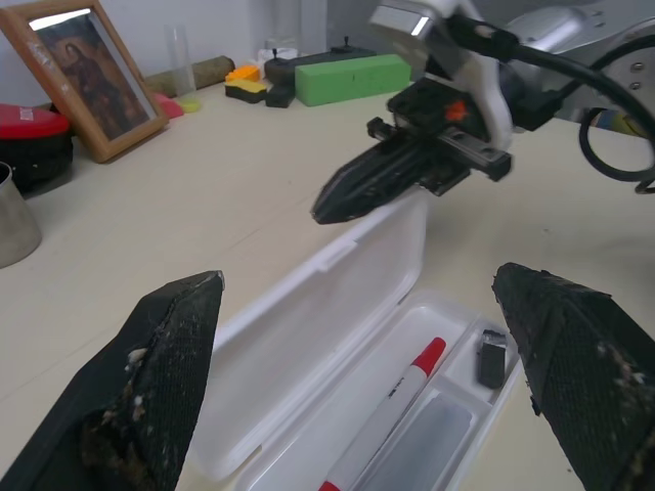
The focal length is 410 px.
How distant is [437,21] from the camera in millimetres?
185

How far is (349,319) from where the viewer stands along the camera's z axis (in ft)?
0.91

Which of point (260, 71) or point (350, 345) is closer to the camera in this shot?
point (350, 345)

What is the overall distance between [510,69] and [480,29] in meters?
0.06

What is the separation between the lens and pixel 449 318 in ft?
1.01

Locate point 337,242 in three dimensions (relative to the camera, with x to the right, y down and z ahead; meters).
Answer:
(0.006, -0.004, 0.233)

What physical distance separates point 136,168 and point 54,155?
0.09m

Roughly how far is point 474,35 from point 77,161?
526mm

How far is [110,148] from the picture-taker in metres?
0.51

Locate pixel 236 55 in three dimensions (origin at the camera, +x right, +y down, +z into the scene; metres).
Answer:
(-0.182, -0.395, 0.819)

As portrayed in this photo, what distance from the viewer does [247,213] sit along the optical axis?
422mm

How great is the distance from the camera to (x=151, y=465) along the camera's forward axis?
6.2cm

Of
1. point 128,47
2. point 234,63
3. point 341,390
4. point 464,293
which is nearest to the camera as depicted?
point 341,390

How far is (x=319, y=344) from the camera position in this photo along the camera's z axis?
26.1 cm

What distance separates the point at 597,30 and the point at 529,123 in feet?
0.20

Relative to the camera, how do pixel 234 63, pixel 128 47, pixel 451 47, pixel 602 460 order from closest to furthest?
pixel 602 460 < pixel 451 47 < pixel 128 47 < pixel 234 63

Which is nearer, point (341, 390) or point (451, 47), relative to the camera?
point (451, 47)

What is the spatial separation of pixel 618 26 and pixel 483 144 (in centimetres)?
10.1

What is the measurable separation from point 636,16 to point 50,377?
41.7 cm

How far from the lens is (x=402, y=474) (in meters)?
0.22

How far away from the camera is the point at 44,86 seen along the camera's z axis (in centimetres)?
47.2

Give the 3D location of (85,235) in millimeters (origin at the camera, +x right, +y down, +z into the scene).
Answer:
(-239, -14, 400)

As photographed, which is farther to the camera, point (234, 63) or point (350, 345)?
point (234, 63)
